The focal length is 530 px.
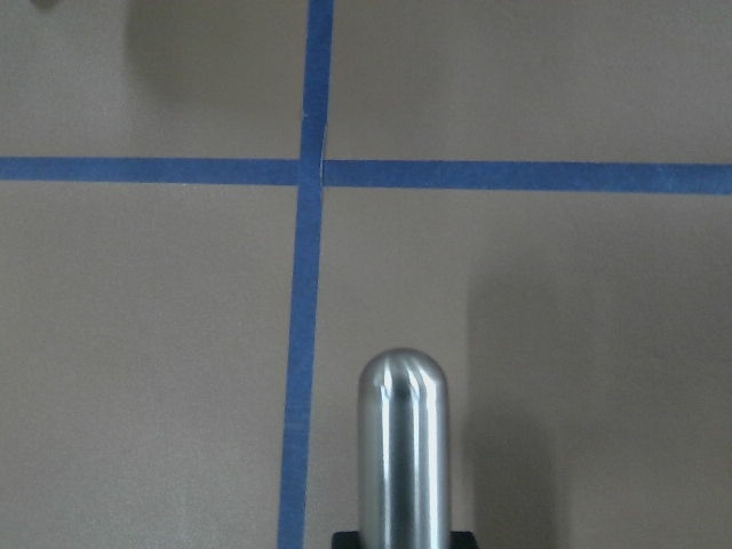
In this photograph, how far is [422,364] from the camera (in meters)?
0.146

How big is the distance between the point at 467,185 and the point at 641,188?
0.184 ft

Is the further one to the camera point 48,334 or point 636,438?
point 48,334

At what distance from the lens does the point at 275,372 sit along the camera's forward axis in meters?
0.197

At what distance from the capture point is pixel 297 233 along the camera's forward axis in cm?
19.7

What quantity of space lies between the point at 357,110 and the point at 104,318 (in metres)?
0.128

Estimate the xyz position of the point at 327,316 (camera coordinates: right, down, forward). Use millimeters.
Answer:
(-14, 14, 194)

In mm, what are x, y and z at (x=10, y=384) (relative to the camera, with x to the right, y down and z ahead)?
(-147, 44, 219)

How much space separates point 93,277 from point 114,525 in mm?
98

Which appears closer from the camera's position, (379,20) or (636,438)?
(636,438)

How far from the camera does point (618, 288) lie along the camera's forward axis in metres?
0.175

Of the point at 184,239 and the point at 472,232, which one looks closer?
the point at 472,232

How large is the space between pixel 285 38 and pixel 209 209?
0.231 ft

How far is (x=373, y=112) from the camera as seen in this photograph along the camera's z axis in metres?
0.192

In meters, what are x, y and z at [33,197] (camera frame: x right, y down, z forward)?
(-0.137, -0.033, 0.219)

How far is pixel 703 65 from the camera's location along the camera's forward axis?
0.562 feet

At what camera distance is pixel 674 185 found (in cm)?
17.2

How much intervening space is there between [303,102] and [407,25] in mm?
46

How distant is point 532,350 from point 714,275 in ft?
0.202

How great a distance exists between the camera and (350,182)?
19.3cm

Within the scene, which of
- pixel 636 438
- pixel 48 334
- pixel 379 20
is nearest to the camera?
pixel 636 438

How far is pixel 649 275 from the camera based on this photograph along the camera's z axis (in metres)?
0.173

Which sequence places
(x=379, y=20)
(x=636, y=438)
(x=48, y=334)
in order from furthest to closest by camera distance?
(x=48, y=334), (x=379, y=20), (x=636, y=438)
